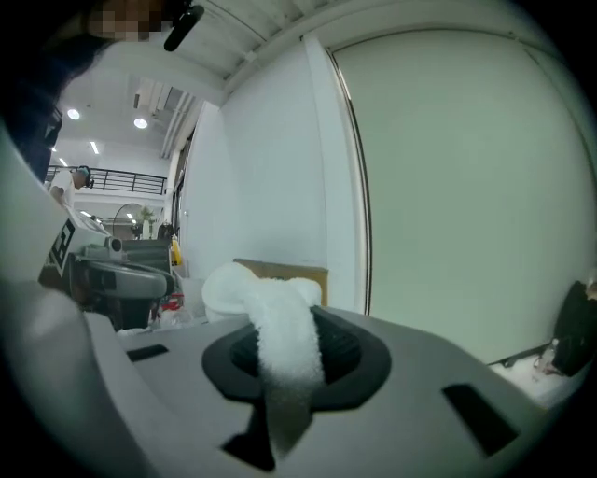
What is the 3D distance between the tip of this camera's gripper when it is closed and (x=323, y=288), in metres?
0.377

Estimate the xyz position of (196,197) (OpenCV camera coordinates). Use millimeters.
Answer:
(-1149, -438, 1350)

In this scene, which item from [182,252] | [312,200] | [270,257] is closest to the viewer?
[312,200]

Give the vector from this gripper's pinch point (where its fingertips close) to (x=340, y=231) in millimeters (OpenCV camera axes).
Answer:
(138, -70, 327)

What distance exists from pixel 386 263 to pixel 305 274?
31.3 centimetres

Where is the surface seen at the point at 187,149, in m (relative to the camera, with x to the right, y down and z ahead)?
(-3.697, -2.871, 3.494)

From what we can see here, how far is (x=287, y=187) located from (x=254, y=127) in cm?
58.1

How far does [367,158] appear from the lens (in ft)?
1.707

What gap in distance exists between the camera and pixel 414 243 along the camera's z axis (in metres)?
0.432

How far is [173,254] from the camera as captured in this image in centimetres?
167.4

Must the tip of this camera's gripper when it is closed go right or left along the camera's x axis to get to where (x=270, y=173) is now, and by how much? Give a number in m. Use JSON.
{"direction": "left", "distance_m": 0.129}

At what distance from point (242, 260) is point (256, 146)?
2.186ft

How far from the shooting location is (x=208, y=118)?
4.855 ft

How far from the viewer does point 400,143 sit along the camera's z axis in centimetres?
45.1

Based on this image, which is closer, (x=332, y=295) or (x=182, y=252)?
(x=332, y=295)

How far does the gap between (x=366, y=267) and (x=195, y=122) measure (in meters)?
5.343

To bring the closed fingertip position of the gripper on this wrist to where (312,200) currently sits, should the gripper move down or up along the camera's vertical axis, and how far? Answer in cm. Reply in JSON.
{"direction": "up", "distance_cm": 19.0}

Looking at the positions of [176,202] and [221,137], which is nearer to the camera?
[221,137]

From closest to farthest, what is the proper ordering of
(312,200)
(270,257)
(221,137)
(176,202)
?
1. (312,200)
2. (270,257)
3. (221,137)
4. (176,202)

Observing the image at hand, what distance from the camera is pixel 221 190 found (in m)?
0.961

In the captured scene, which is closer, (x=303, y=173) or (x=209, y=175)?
(x=303, y=173)

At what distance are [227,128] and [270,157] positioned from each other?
0.846 metres

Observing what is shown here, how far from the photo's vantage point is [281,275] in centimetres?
56.2

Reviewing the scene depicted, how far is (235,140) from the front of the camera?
890mm

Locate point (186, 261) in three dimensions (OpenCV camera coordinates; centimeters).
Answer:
(-152.5, 34.6, 159.6)

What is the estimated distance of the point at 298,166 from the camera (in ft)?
1.831

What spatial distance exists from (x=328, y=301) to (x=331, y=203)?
0.329 metres
